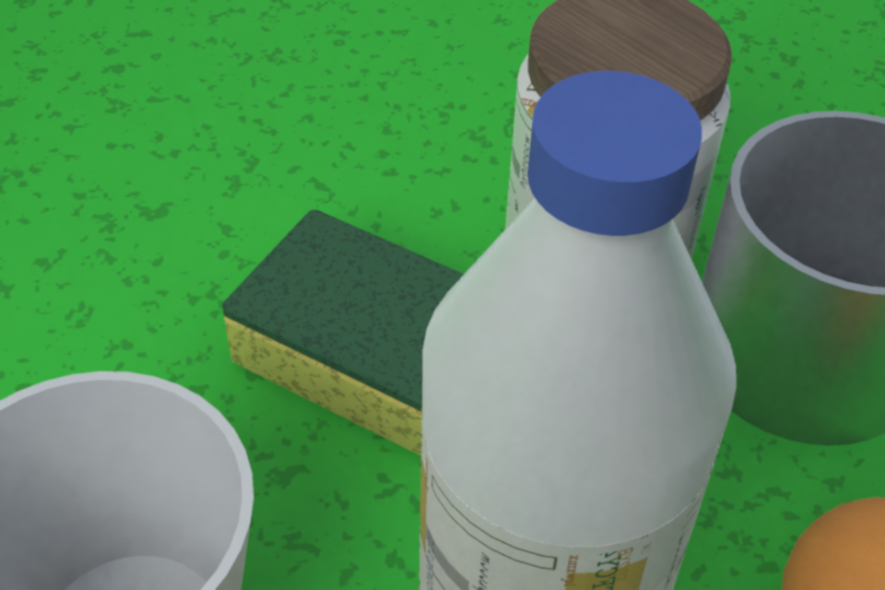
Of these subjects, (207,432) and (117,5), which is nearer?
(207,432)

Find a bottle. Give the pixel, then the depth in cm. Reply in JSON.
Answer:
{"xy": [578, 362], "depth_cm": 23.5}

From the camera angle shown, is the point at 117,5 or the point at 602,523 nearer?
the point at 602,523

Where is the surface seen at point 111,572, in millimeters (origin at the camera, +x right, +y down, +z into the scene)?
(-106, 89, 395)

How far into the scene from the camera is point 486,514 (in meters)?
0.264

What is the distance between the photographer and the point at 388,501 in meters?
0.419

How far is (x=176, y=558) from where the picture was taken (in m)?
0.397

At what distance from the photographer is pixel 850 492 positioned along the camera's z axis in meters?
0.425

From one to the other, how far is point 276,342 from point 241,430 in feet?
0.114

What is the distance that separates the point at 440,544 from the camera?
0.962 ft

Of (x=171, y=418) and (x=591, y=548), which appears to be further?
(x=171, y=418)

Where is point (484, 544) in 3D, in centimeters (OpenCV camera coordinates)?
(0.9, 5.5, 27.3)

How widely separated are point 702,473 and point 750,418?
0.618 ft

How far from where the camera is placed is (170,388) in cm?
35.0

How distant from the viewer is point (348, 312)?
432 millimetres

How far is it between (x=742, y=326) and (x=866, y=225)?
3.24 inches

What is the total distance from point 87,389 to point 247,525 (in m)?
0.069

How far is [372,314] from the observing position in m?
0.432
